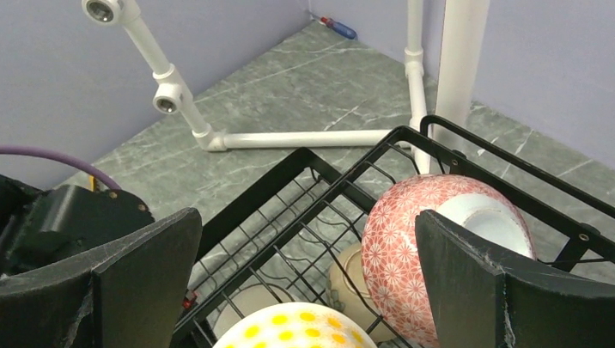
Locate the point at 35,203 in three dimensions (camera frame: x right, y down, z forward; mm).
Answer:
(-198, 21, 277)

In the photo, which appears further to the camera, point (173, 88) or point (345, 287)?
point (173, 88)

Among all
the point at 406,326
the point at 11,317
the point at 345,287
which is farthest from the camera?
the point at 345,287

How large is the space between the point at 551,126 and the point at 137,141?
0.725 metres

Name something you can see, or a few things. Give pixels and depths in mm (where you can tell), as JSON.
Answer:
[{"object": "yellow-dotted bowl", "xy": [295, 344], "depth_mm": 191}, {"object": "cream bowl", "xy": [348, 288], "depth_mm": 401}, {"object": "pink-patterned bowl", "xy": [406, 241]}]

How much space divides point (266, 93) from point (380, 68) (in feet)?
0.762

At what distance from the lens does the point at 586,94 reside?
0.485m

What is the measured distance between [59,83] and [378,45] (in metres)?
0.584

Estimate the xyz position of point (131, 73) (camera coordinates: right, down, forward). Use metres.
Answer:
(-0.322, -0.185, 0.692)

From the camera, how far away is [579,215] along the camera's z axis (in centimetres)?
48.1

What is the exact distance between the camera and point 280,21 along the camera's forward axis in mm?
844

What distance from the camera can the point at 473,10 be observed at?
0.209 m

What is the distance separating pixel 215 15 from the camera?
0.735 metres

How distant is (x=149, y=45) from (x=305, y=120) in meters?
0.283

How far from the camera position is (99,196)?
25.5cm

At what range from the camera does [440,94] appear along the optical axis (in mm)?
265

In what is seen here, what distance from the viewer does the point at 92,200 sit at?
249 millimetres

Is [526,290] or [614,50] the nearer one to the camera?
[526,290]
